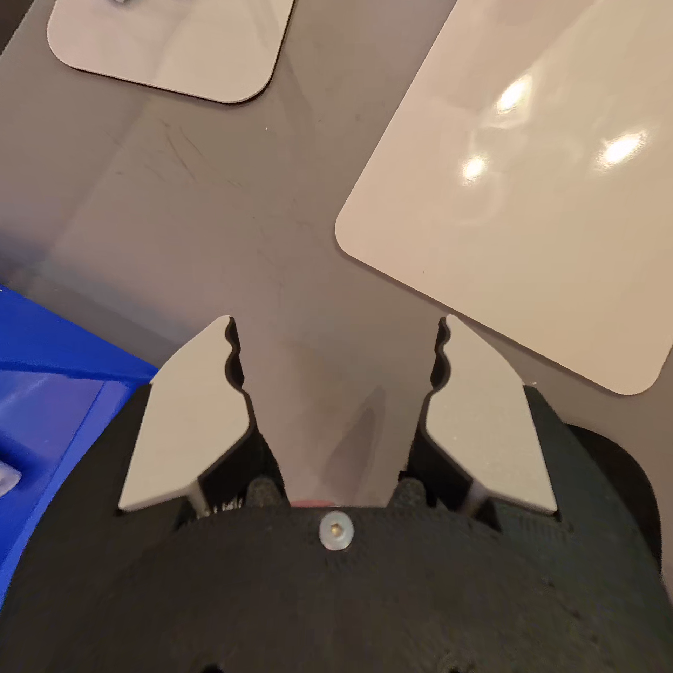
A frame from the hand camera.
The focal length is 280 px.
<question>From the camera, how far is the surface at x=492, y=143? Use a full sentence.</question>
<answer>The surface at x=492, y=143 sits 19.4 cm from the camera.</answer>
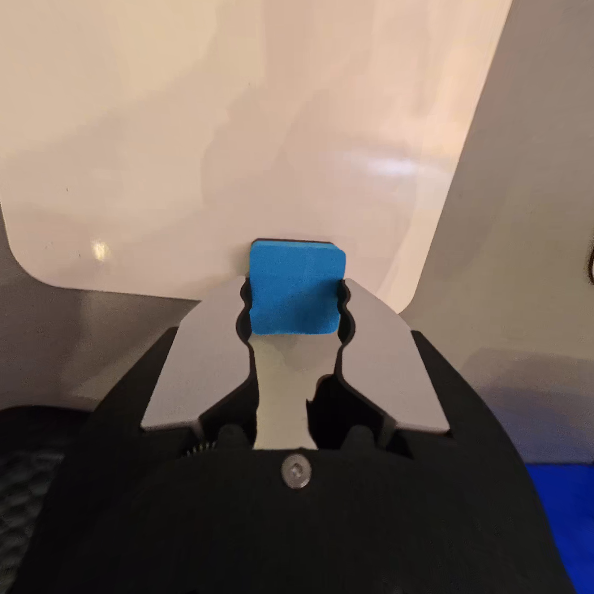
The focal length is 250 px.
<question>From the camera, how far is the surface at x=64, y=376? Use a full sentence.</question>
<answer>The surface at x=64, y=376 sits 15.3 cm from the camera.</answer>
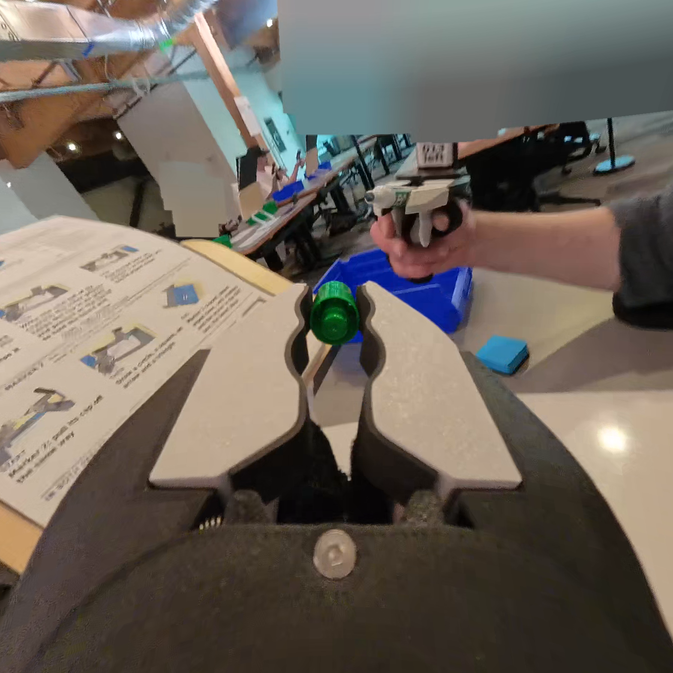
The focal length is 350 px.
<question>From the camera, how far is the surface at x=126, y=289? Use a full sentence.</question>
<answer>The surface at x=126, y=289 sits 36.7 cm from the camera.</answer>
